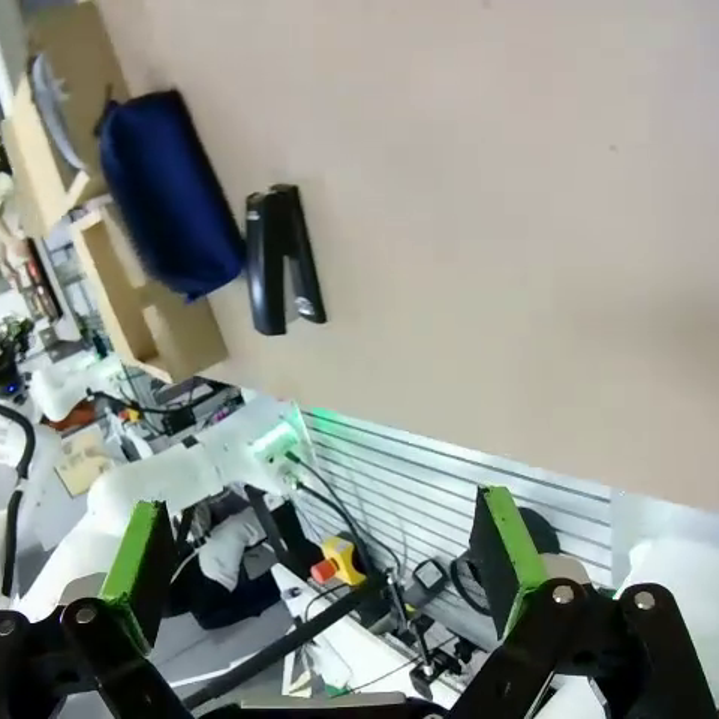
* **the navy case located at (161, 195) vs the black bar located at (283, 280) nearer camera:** The black bar.
